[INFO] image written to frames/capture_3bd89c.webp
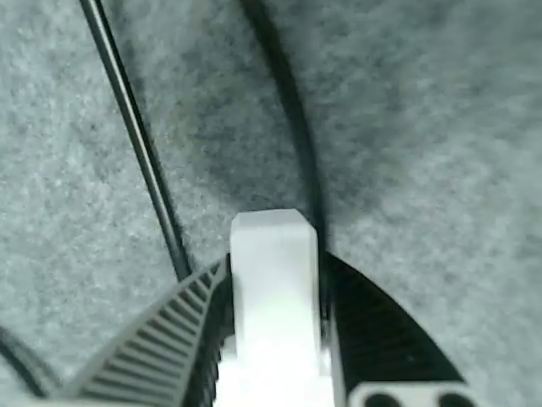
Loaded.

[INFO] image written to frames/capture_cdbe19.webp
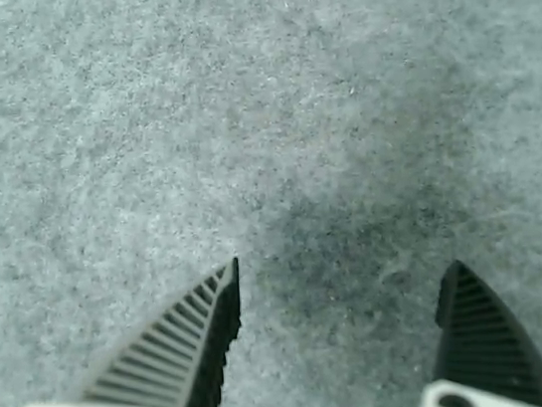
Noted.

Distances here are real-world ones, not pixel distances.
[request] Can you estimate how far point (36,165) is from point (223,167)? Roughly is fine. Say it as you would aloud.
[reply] sixty-four millimetres
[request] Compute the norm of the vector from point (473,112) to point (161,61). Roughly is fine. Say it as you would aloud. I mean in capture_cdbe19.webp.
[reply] one hundred millimetres
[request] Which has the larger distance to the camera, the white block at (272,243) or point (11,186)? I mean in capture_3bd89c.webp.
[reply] point (11,186)
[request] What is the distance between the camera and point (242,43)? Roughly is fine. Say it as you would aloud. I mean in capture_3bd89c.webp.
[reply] one hundred twelve millimetres
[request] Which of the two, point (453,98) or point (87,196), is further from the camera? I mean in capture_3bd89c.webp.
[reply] point (87,196)
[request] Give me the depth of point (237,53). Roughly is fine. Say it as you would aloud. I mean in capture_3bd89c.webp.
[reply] one hundred thirteen millimetres
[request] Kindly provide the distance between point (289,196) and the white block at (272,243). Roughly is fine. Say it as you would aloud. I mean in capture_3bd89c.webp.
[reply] twenty-three millimetres
